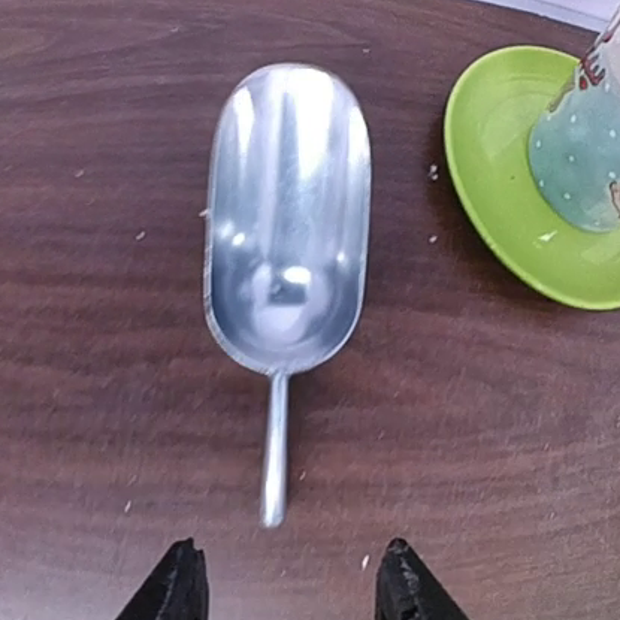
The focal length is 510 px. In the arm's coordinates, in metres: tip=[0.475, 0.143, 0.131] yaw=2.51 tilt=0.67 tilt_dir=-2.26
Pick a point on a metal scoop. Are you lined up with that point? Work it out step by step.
Metal scoop: at (289, 223)
Where the gripper would land if it went straight down: (278, 494)
Gap right in the image ~ 0.003 m
Gap up in the image ~ 0.100 m
Image right, in the arm's axes = (cos(yaw), sin(yaw)) = (cos(2.51), sin(2.51)) = (-0.807, 0.590)
Image up, in the arm's axes = (-sin(yaw), cos(yaw)) = (-0.590, -0.807)
Move = gap right * image right + gap up * image up = 0.003 * (-0.807, 0.590) + 0.100 * (-0.590, -0.807) = (-0.061, -0.079) m
Goal = tip + move = (0.475, 0.143) + (-0.061, -0.079) = (0.414, 0.064) m
Length of the move = sqrt((-0.061)**2 + (-0.079)**2) = 0.100 m
Lined up (within 0.02 m)? 0.100 >= 0.02, so no
